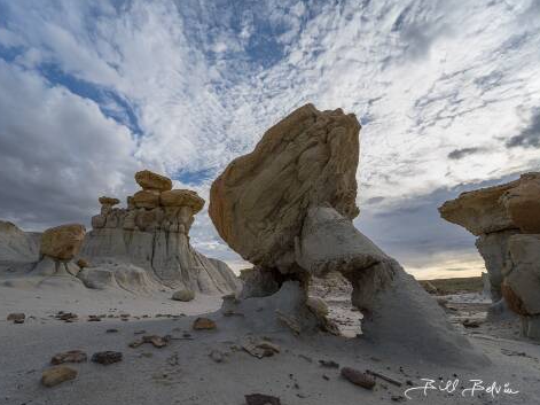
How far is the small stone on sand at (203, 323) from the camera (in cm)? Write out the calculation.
Edge pixels: (192, 324), (216, 324)
Actual size ≈ 37.3 cm
Size in pixels = 216 - 192 = 24 px
Focal length ≈ 320 px
Distance from the camera = focal length * actual size / size in pixels = 320 * 37.3 / 24 = 497.3 cm
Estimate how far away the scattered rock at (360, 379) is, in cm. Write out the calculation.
Edge pixels: (340, 371), (375, 384)
Actual size ≈ 43.2 cm
Size in pixels = sqrt((375 - 340)^2 + (384 - 371)^2) = 37 px
Distance from the camera = focal length * actual size / size in pixels = 320 * 43.2 / 37 = 373.6 cm
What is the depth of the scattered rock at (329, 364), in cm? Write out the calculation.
Edge pixels: (318, 363), (339, 365)
Actual size ≈ 27.1 cm
Size in pixels = sqrt((339 - 318)^2 + (365 - 363)^2) = 21 px
Distance from the camera = focal length * actual size / size in pixels = 320 * 27.1 / 21 = 413.0 cm
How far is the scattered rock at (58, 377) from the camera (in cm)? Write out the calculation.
Edge pixels: (40, 381), (75, 369)
Actual size ≈ 37.5 cm
Size in pixels = sqrt((75 - 40)^2 + (381 - 369)^2) = 37 px
Distance from the camera = focal length * actual size / size in pixels = 320 * 37.5 / 37 = 324.3 cm
